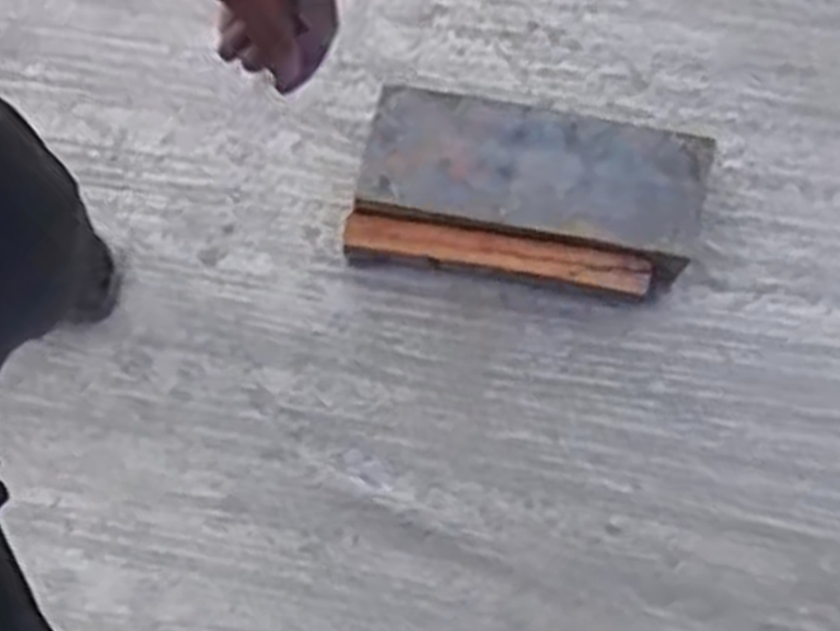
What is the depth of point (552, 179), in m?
1.23
